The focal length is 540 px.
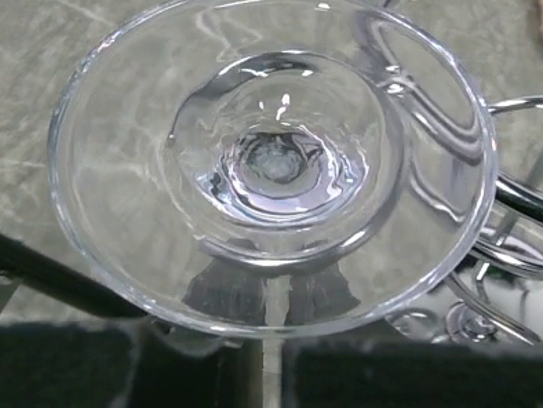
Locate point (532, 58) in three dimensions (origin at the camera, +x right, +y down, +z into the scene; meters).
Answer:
(0.219, -0.122, 0.430)

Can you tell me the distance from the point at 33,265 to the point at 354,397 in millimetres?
190

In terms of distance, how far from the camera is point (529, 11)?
460 mm

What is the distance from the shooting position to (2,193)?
0.391m

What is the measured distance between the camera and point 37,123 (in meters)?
0.424

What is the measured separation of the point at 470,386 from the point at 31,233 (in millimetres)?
381

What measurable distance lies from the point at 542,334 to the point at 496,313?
2.8 cm

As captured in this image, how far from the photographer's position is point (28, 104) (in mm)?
435

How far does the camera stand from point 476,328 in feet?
0.953

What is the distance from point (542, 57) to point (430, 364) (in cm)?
47.2

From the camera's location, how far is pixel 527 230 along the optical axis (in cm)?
34.7

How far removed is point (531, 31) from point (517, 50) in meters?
0.030

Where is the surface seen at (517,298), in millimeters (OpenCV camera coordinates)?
(139, 54, 299)

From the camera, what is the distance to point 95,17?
19.24 inches

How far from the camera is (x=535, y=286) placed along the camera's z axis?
0.304 m

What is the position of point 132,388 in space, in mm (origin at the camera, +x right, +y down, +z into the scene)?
(-9, 12, 37)

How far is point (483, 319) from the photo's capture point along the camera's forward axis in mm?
293
